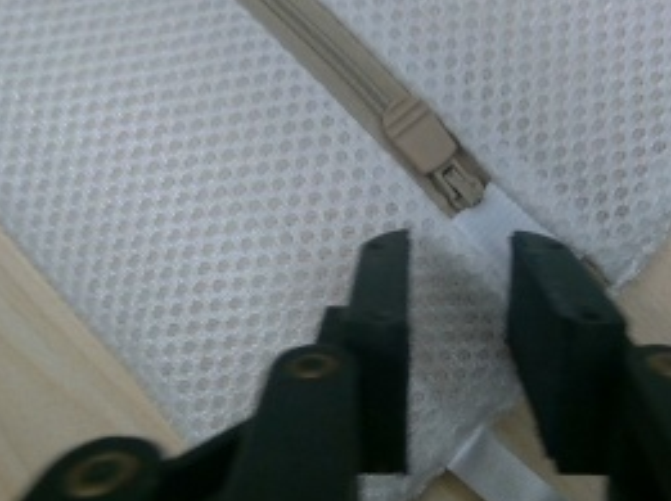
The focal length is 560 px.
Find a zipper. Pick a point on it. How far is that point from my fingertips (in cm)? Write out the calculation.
Where the fingertips would meet: at (457, 276), depth: about 11.2 cm
Zipper: at (399, 122), depth: about 12.3 cm
Ahead = object depth - fingertip depth = 12.3 - 11.2 = 1.1 cm
Right of the fingertips: about -1.2 cm
Down from the fingertips: about -3.3 cm
Total distance = sqrt(ahead^2 + right^2 + down^2) = sqrt(1.1^2 + (-1.2)^2 + (-3.3)^2) = 3.7 cm
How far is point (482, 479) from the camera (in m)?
0.12
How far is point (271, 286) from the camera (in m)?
0.11
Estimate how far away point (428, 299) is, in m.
0.10
